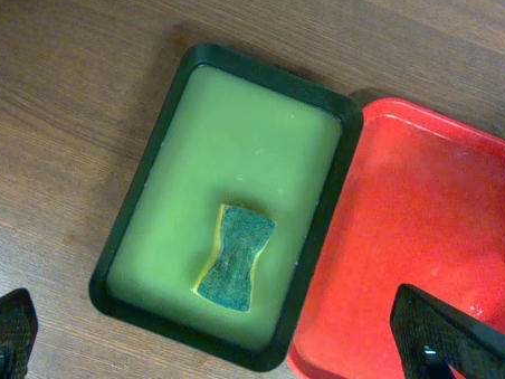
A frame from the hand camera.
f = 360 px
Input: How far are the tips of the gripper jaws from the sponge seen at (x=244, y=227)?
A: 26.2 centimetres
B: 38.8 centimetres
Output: A
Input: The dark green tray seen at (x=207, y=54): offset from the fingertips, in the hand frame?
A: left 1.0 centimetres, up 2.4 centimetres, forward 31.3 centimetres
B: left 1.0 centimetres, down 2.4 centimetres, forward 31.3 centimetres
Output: A
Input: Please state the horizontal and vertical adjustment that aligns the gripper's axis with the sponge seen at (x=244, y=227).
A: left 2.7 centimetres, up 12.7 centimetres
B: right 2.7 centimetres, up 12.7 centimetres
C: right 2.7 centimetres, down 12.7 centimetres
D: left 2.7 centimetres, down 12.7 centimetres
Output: C
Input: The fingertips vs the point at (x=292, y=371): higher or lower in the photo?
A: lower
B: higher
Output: B
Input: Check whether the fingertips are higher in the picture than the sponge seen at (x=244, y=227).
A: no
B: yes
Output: A
